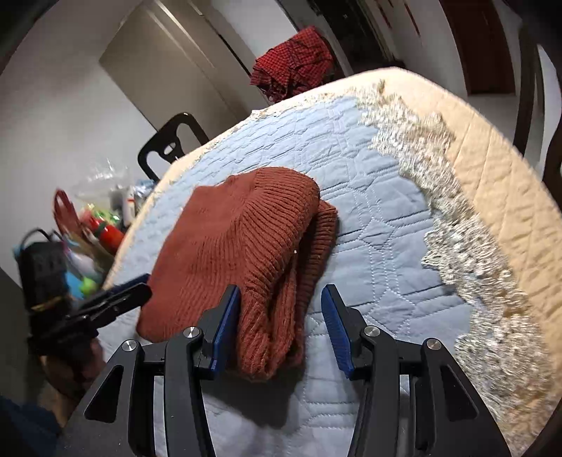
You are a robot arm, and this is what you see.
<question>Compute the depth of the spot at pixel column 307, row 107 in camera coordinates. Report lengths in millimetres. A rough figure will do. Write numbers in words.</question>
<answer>Three hundred sixty millimetres</answer>
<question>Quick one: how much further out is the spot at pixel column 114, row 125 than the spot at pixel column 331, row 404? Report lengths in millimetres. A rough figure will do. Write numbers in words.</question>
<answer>Seven hundred sixty-eight millimetres</answer>
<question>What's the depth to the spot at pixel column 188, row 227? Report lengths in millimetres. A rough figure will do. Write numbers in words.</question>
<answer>Two hundred two millimetres</answer>
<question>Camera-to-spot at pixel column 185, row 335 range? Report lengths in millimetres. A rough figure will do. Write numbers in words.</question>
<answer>Seventy-three millimetres</answer>
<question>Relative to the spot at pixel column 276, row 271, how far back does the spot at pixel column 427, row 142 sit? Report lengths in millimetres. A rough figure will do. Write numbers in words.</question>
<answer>Thirty-five millimetres</answer>
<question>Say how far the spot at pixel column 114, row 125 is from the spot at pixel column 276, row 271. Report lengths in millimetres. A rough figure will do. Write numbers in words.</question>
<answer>One thousand four hundred sixteen millimetres</answer>
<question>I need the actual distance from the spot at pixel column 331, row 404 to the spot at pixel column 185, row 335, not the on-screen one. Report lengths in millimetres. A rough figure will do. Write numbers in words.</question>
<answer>Eighty-four millimetres</answer>
